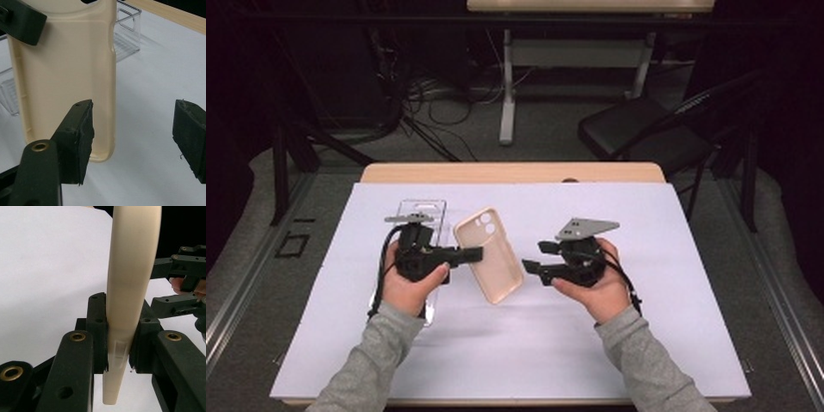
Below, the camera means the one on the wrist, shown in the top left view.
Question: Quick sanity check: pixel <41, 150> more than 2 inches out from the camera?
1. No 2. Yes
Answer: 2.

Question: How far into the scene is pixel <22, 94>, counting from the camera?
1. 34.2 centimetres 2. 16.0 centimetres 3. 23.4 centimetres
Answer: 2.

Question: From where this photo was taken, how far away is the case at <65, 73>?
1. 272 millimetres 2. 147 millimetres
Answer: 2.

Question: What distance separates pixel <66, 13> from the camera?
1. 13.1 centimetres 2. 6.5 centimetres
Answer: 1.

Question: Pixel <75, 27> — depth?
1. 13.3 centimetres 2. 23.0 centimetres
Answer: 1.

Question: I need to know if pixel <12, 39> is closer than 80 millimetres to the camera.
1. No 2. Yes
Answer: 1.

